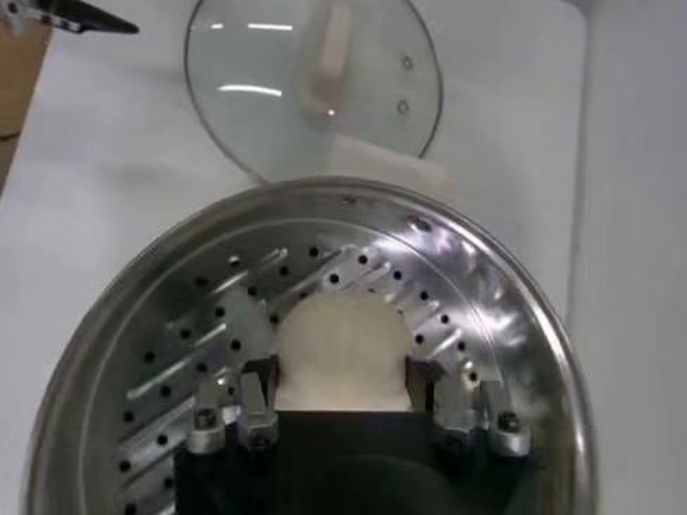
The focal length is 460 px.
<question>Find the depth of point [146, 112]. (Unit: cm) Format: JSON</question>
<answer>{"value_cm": 42.4}</answer>
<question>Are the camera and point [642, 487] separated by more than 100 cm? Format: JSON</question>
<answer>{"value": false}</answer>
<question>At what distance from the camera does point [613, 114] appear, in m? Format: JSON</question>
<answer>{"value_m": 0.534}</answer>
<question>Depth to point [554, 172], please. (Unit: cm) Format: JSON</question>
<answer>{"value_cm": 54.5}</answer>
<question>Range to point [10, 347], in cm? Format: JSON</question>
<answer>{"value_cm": 36.5}</answer>
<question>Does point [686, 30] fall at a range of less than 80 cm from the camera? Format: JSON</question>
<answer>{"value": true}</answer>
